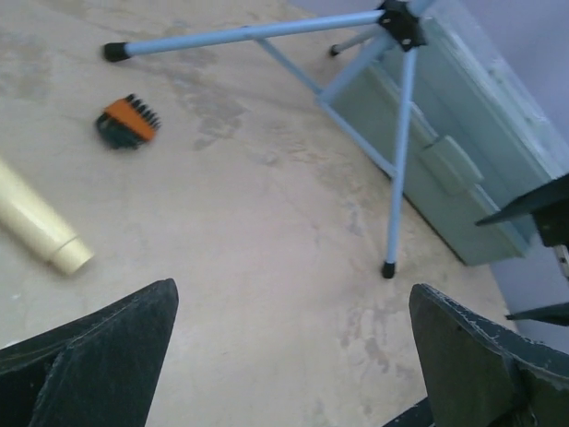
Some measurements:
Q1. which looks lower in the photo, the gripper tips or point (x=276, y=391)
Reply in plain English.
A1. Point (x=276, y=391) is lower in the photo.

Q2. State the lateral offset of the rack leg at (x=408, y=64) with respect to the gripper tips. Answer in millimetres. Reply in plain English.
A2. Measured left/right from the fingertips, the rack leg at (x=408, y=64) sits 118mm to the right.

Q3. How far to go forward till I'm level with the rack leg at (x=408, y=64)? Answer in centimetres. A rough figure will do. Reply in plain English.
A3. Along the tool axis, the rack leg at (x=408, y=64) sits beyond the tool tip by 36cm.

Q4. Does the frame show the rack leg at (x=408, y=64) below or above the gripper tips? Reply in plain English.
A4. The rack leg at (x=408, y=64) appears above the gripper tips in the frame.

